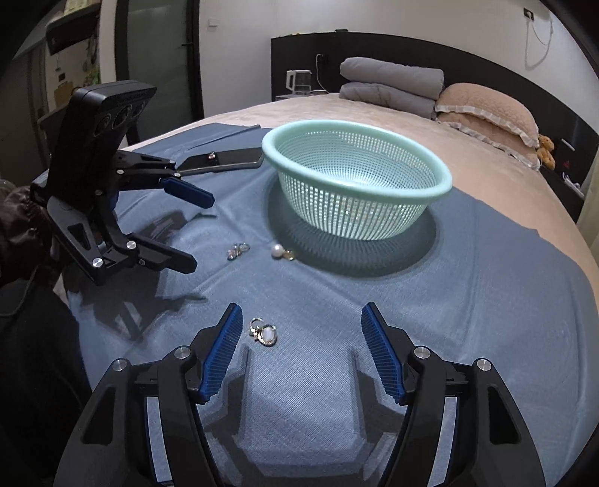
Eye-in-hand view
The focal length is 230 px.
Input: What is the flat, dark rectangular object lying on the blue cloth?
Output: A smartphone
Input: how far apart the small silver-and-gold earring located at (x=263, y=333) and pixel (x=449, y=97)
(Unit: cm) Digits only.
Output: 144.9
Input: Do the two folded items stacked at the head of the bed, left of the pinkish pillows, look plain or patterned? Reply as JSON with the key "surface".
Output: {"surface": "plain"}
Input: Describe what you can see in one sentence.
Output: A bed partly covered with a blue cloth holds a mint-green basket, a phone and a few small pieces of jewellery, with black gripper fingers in front and another black gripper at the left.
